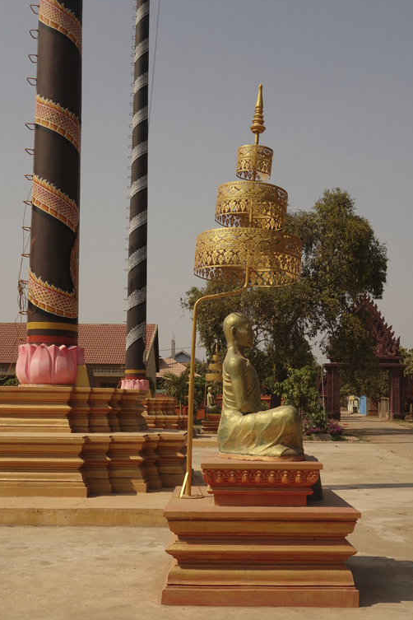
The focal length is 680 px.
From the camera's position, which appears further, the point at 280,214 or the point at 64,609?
the point at 280,214

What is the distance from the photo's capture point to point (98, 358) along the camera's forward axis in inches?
1468

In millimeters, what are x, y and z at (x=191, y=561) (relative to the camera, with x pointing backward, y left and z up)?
(-4665, 106, -1758)

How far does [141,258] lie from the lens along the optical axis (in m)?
15.4

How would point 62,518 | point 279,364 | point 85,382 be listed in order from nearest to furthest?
point 62,518 < point 85,382 < point 279,364

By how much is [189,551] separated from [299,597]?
0.81 meters

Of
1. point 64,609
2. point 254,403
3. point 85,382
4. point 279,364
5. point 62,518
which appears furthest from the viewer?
point 279,364

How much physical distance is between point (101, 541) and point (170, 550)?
2.15 metres

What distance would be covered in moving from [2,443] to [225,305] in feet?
64.2

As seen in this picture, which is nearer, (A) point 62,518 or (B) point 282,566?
(B) point 282,566

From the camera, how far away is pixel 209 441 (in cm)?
1886

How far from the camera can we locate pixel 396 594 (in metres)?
4.79

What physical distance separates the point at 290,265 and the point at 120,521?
353cm

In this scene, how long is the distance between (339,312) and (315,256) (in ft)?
9.17

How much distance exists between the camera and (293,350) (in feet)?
92.5

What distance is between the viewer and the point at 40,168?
9723 mm

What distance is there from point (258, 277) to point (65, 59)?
14.5ft

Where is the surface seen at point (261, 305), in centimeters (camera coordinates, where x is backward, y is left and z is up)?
(-2753, -223, 15)

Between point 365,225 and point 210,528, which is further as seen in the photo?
point 365,225

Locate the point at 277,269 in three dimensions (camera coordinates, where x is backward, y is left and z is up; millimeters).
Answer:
(-7984, -838, 469)

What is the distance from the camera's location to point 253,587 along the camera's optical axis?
4.53 meters

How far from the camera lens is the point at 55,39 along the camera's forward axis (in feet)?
32.6

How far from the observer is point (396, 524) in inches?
295
